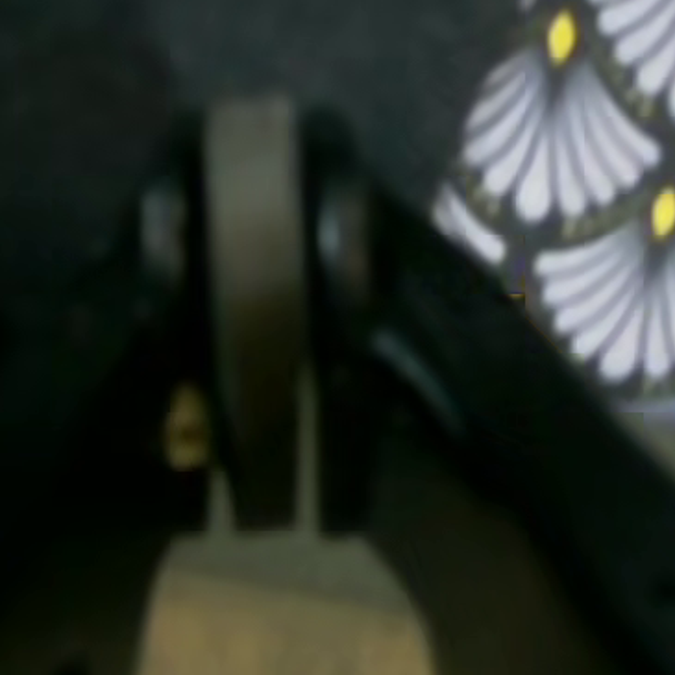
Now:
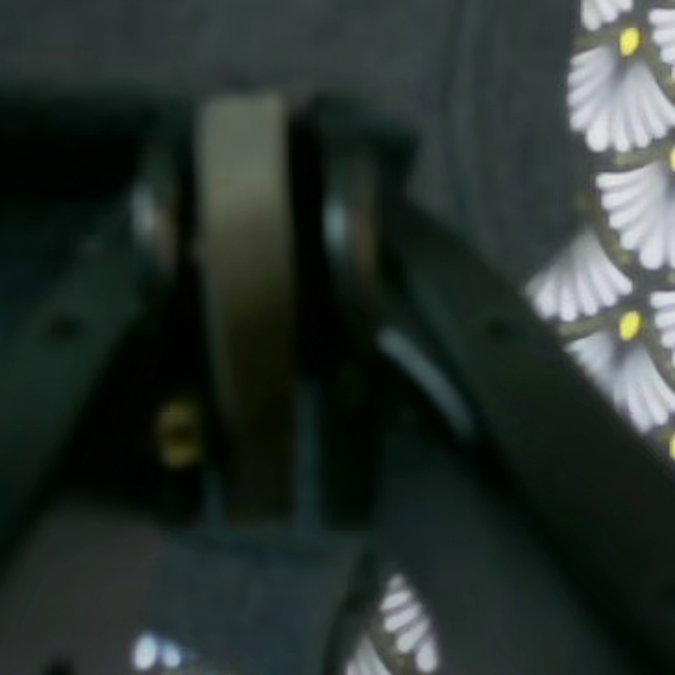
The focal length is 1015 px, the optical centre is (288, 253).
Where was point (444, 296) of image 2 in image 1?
on the gripper
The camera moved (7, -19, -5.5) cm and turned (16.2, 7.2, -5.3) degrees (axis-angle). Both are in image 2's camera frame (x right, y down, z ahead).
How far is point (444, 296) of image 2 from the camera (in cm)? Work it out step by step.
Same point in image 1: it moves with the camera, so can't triangulate
Depth ≈ 8.6 cm
